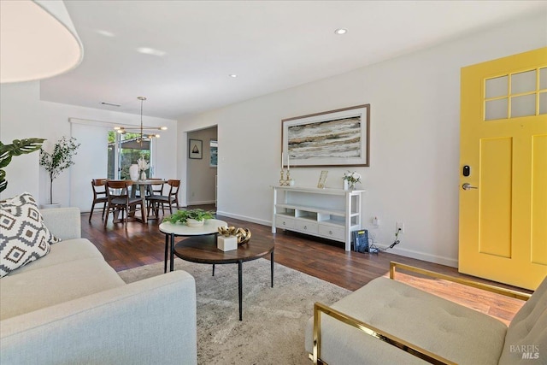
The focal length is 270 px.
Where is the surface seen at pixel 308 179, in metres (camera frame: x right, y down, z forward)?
(0.55, -0.04, 4.35)

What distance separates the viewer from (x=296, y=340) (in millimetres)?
1595

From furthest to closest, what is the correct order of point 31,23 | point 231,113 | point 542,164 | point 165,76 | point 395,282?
point 231,113, point 165,76, point 542,164, point 395,282, point 31,23

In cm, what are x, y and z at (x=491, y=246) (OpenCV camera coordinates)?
(199, 58, 250)

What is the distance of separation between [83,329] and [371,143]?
3452mm

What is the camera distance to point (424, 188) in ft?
10.2

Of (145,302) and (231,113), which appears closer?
(145,302)

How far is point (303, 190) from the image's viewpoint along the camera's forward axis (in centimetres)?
399

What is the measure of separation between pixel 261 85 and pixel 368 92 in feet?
5.69

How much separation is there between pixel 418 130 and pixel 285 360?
2.79 metres

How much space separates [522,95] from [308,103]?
8.40 ft

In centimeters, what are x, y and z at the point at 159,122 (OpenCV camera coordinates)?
(-300, -157, 723)

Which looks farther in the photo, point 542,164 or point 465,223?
point 465,223

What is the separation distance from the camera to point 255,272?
262cm

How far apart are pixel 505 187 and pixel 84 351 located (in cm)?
311

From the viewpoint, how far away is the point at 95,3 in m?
2.30

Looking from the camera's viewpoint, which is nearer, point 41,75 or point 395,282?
point 41,75

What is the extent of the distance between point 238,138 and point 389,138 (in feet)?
10.2

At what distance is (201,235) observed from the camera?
2.24m

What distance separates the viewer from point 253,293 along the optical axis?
217 cm

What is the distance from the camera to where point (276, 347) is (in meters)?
1.54

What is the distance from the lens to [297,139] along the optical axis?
14.5 ft

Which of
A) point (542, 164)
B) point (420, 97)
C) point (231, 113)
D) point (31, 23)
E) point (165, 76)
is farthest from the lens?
point (231, 113)
